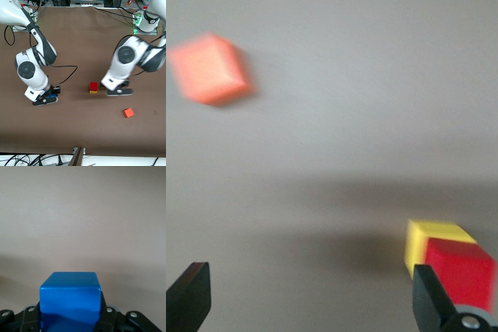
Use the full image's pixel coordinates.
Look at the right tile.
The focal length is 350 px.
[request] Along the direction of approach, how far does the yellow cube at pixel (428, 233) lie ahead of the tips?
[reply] 167 mm.
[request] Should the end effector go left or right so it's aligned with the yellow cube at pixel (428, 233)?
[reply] Right.
